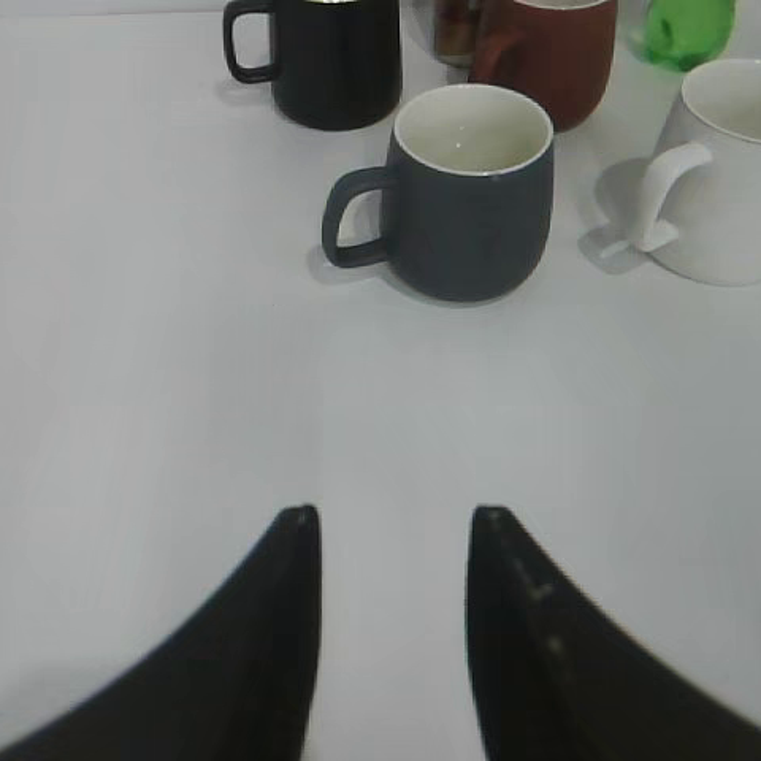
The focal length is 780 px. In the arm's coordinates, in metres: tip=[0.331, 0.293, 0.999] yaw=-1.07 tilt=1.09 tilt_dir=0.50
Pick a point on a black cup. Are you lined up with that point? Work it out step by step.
Black cup: at (473, 191)
Where the gripper would land if lowered vertically: below the picture
Offset right in the picture: about 0.042 m
Offset up in the picture: about 0.235 m
Picture right, in the arm's axes = (cos(yaw), sin(yaw)) = (cos(-1.07), sin(-1.07)) = (0.480, -0.877)
Picture up, in the arm's axes = (-sin(yaw), cos(yaw)) = (0.877, 0.480)
Move = offset right * picture right + offset up * picture up = 0.042 * (0.480, -0.877) + 0.235 * (0.877, 0.480) = (0.226, 0.076) m
New position = tip + move = (0.331, 0.293) + (0.226, 0.076) = (0.557, 0.369) m
Length of the move = sqrt(0.226^2 + 0.076^2) = 0.238 m
Lined up (within 0.02 m)? 0.238 >= 0.02, so no
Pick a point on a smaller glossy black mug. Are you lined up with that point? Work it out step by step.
Smaller glossy black mug: at (335, 62)
Where the gripper would land if lowered vertically: below the picture
Offset right in the picture: about -0.028 m
Offset up in the picture: about 0.402 m
Picture right, in the arm's axes = (cos(yaw), sin(yaw)) = (cos(-1.07), sin(-1.07)) = (0.480, -0.877)
Picture up, in the arm's axes = (-sin(yaw), cos(yaw)) = (0.877, 0.480)
Move = offset right * picture right + offset up * picture up = -0.028 * (0.480, -0.877) + 0.402 * (0.877, 0.480) = (0.339, 0.218) m
New position = tip + move = (0.331, 0.293) + (0.339, 0.218) = (0.670, 0.511) m
Length of the move = sqrt(0.339^2 + 0.218^2) = 0.403 m
Lined up (within 0.02 m)? 0.403 >= 0.02, so no
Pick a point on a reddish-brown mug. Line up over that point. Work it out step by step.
Reddish-brown mug: at (554, 56)
Where the gripper would land if lowered vertically: below the picture
Offset right in the picture: about 0.104 m
Offset up in the picture: about 0.394 m
Picture right, in the arm's axes = (cos(yaw), sin(yaw)) = (cos(-1.07), sin(-1.07)) = (0.480, -0.877)
Picture up, in the arm's axes = (-sin(yaw), cos(yaw)) = (0.877, 0.480)
Move = offset right * picture right + offset up * picture up = 0.104 * (0.480, -0.877) + 0.394 * (0.877, 0.480) = (0.395, 0.098) m
New position = tip + move = (0.331, 0.293) + (0.395, 0.098) = (0.726, 0.391) m
Length of the move = sqrt(0.395^2 + 0.098^2) = 0.407 m
Lined up before moving (within 0.02 m)? 0.407 >= 0.02, so no
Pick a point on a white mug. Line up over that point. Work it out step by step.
White mug: at (749, 167)
Where the gripper would land if lowered vertically: below the picture
Offset right in the picture: about 0.171 m
Offset up in the picture: about 0.255 m
Picture right, in the arm's axes = (cos(yaw), sin(yaw)) = (cos(-1.07), sin(-1.07)) = (0.480, -0.877)
Picture up, in the arm's axes = (-sin(yaw), cos(yaw)) = (0.877, 0.480)
Move = offset right * picture right + offset up * picture up = 0.171 * (0.480, -0.877) + 0.255 * (0.877, 0.480) = (0.306, -0.028) m
New position = tip + move = (0.331, 0.293) + (0.306, -0.028) = (0.637, 0.265) m
Length of the move = sqrt(0.306^2 + (-0.028)^2) = 0.307 m
Lined up before moving (within 0.02 m)? 0.307 >= 0.02, so no
